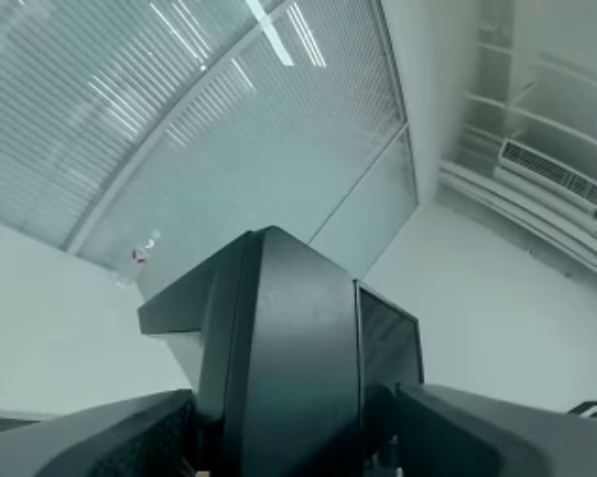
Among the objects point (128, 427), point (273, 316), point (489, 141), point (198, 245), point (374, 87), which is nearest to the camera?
point (128, 427)

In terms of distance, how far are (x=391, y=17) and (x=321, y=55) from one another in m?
0.498

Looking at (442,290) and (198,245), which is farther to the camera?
(442,290)

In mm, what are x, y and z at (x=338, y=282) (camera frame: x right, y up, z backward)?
(16, -18, -113)

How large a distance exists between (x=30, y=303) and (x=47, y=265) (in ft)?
0.597

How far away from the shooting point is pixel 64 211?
2.386 ft

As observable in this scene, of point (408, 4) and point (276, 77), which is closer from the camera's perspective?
point (276, 77)

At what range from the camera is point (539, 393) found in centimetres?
177.6

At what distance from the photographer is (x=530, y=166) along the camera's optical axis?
184.5 centimetres

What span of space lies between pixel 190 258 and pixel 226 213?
0.250 metres

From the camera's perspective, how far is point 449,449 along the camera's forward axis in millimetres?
68

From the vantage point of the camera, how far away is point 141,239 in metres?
0.971

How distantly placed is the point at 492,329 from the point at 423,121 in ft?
5.966

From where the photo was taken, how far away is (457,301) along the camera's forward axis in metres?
2.302

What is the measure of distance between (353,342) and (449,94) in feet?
8.213

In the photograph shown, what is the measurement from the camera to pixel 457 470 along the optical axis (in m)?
0.063

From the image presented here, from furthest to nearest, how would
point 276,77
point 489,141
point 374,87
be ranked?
point 489,141
point 374,87
point 276,77

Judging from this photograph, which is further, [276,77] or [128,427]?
[276,77]

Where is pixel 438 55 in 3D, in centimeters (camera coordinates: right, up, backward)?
(93.0, 122.4, -161.4)

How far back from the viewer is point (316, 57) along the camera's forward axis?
1.092 m

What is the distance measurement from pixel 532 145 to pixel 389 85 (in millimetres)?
1758

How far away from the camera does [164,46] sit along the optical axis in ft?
2.295

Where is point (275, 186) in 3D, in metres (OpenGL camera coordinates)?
(-0.109, 0.243, -1.312)
